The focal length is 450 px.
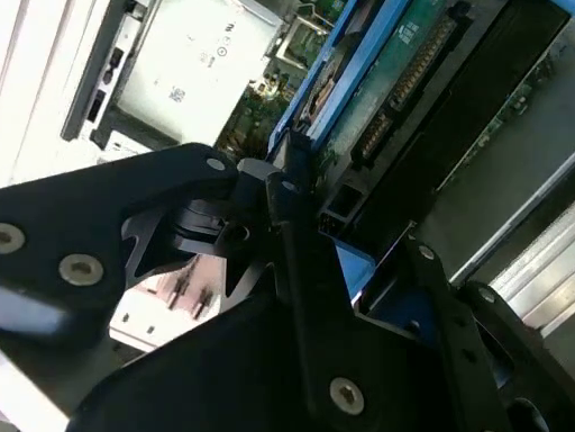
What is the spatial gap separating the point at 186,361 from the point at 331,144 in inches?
3.55

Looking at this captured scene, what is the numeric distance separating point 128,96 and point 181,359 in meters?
0.300

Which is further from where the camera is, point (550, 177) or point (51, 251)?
point (550, 177)

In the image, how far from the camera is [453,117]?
0.109 metres

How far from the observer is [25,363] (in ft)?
0.213

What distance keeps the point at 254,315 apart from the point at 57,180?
0.045 meters

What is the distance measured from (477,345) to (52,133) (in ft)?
1.786

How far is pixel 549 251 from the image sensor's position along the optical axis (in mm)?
568

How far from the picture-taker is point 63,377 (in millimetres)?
66

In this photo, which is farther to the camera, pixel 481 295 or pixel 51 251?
pixel 481 295

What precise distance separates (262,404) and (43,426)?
0.102 ft

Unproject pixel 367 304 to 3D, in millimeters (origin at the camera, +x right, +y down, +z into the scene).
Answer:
(23, 26, 129)

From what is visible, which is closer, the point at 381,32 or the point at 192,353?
the point at 192,353

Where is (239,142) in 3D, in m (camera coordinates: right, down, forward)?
(-0.051, -0.080, 0.484)

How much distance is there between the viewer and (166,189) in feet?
0.321

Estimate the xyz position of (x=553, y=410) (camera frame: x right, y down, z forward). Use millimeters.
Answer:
(56, 41, 92)

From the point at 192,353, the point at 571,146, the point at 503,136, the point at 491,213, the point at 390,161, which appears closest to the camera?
the point at 192,353

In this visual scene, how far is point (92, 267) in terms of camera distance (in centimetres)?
7.3

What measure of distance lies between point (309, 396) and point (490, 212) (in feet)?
1.240

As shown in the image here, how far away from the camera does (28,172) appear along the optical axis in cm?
54.9

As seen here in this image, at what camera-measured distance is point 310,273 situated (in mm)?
89

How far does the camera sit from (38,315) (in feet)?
0.216

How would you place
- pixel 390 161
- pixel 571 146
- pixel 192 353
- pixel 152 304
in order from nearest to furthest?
pixel 192 353 → pixel 390 161 → pixel 571 146 → pixel 152 304
